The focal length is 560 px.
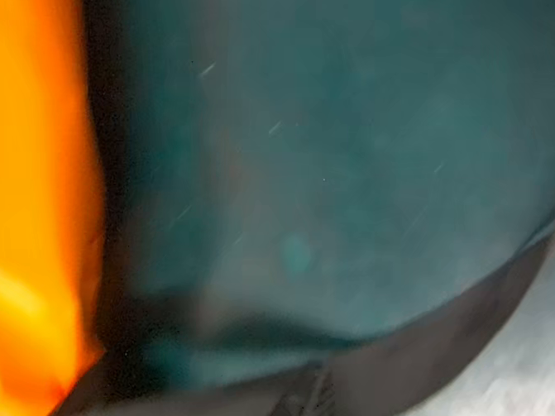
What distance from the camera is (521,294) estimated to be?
0.166m

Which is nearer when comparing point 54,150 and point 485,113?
point 485,113

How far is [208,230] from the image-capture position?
0.806 feet

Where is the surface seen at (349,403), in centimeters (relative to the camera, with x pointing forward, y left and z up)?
(21.0, -2.7, -6.1)

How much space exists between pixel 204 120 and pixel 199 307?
2.82 inches

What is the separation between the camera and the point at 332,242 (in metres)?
0.208

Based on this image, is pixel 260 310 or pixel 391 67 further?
pixel 260 310

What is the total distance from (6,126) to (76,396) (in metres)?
0.098

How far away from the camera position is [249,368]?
245 millimetres

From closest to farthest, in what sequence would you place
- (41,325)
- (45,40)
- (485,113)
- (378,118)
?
(485,113) < (378,118) < (45,40) < (41,325)

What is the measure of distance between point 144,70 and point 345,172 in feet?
0.341

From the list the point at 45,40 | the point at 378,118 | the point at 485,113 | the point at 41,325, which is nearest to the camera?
the point at 485,113

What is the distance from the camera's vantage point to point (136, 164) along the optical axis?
265mm

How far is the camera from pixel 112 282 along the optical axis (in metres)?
0.288

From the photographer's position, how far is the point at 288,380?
0.225 metres

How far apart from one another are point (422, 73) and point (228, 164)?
90mm

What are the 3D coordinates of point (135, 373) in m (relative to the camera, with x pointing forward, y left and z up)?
(0.288, 0.056, -0.063)

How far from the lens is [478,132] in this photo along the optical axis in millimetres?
165

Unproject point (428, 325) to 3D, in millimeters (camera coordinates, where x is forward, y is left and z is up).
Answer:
(190, -51, -36)

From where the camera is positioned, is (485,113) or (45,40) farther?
(45,40)

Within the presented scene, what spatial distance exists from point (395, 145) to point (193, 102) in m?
0.092

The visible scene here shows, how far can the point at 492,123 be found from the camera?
0.161 metres

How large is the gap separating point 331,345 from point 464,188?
7.7 cm
